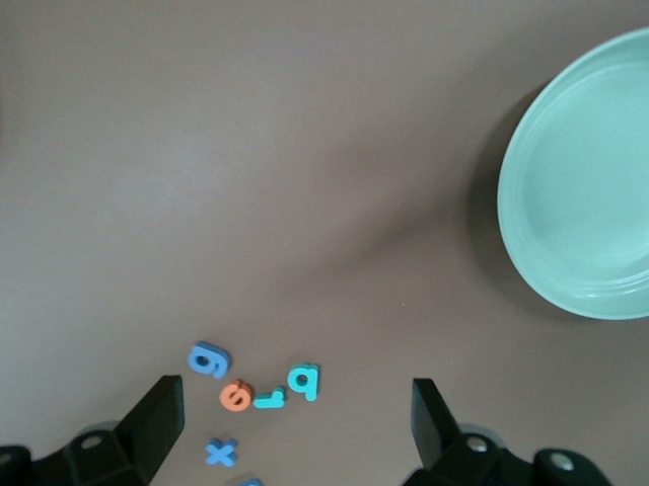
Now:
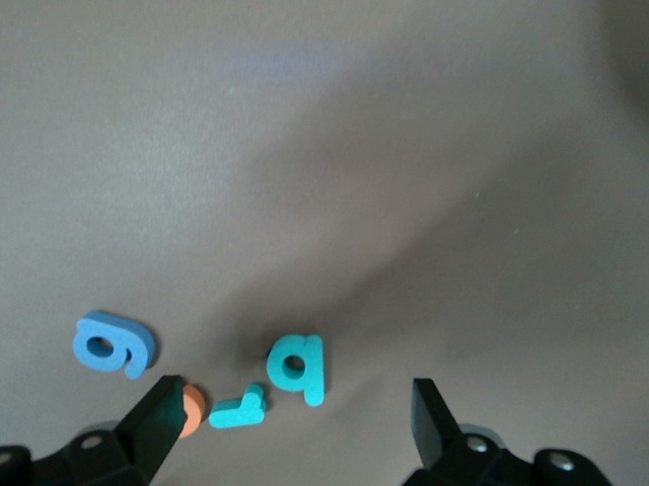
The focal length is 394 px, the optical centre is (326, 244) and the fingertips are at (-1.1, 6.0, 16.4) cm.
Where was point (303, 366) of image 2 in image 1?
[307, 380]
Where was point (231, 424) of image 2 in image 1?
[265, 406]
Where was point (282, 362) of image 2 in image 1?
[296, 377]
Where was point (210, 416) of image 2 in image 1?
[254, 401]
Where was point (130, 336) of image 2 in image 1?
[218, 356]
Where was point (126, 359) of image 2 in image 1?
[215, 368]
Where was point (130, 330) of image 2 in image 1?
[218, 353]
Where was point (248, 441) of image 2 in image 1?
[273, 416]
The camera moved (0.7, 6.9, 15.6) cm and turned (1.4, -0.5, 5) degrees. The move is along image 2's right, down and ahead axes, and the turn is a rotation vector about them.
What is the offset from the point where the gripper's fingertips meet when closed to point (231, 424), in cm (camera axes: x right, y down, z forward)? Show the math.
Match in image 1: (265, 406)
Lens distortion: small
With the camera's turn undone = (265, 406) rotated by (-1.4, 0.5, -5) degrees = (283, 422)
Parallax in x = 283 - 231 = 52 px
Pixels from centre = 283 - 326 = -43 px
Depth = (focal length × move right - pixels from centre × move ahead) / parallax = (394 × 0.7 - (-43) × 15.6) / 52 = (275.8 - (-670.8)) / 52 = 946.6 / 52 = 18.2 cm
Right of the camera = (x - centre x) × depth / focal length = (231 - 326) × 18.2 / 394 = -4.4 cm
Down from the camera = (y - centre y) × depth / focal length = (424 - 244) × 18.2 / 394 = 8.3 cm
Offset = (right, down, depth) - fingertips = (-4.4, 8.3, 18.2) - (-1.1, 6.0, 16.4) = (-3.3, 2.3, 1.8) cm
Between the fingers? no
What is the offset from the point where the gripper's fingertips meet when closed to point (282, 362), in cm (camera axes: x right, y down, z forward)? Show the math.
Match in image 1: (296, 377)
Lens distortion: small
With the camera's turn undone = (296, 377) rotated by (-1.4, 0.5, -5) degrees = (311, 390)
Parallax in x = 311 - 282 = 29 px
Pixels from centre = 311 - 326 = -15 px
Depth = (focal length × move right - pixels from centre × move ahead) / parallax = (394 × 0.7 - (-15) × 15.6) / 29 = (275.8 - (-234)) / 29 = 509.8 / 29 = 17.6 cm
Right of the camera = (x - centre x) × depth / focal length = (282 - 326) × 17.6 / 394 = -2.0 cm
Down from the camera = (y - centre y) × depth / focal length = (362 - 244) × 17.6 / 394 = 5.3 cm
Offset = (right, down, depth) - fingertips = (-2.0, 5.3, 17.6) - (-1.1, 6.0, 16.4) = (-0.9, -0.7, 1.2) cm
Between the fingers? maybe
